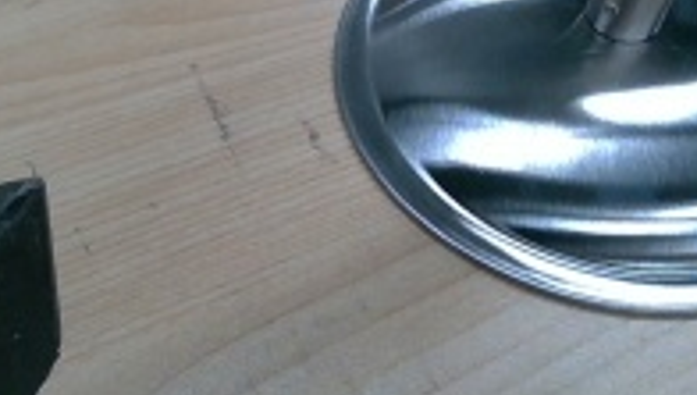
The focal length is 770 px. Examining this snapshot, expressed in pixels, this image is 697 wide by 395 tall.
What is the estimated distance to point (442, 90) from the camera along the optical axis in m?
0.21

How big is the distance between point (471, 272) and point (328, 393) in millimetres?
44

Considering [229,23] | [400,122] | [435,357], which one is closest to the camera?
[435,357]

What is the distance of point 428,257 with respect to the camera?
0.19 meters

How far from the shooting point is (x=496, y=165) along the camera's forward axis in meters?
0.20

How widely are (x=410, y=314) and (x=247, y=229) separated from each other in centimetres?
4.5

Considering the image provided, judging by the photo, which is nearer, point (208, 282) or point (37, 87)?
point (208, 282)

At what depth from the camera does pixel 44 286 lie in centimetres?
8.9

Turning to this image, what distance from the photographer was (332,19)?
22.7 cm

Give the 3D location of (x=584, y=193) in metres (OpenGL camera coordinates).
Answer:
(0.057, 0.001, -0.191)

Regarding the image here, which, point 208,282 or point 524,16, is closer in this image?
point 208,282

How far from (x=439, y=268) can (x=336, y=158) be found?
0.04 metres

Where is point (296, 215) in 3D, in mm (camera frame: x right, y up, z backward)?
(-13, -4, -191)

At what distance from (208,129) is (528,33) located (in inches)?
3.62

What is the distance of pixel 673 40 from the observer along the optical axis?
8.23 inches

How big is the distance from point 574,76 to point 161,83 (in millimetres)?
112

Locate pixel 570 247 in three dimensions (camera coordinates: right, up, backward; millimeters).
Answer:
(52, -12, -185)

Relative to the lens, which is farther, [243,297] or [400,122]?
[400,122]

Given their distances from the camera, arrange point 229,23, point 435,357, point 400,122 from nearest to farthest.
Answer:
point 435,357 < point 400,122 < point 229,23

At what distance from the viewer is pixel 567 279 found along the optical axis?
7.12 inches

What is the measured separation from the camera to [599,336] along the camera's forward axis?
0.18 meters

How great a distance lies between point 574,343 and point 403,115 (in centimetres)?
7.0

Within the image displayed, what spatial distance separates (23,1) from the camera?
0.751ft
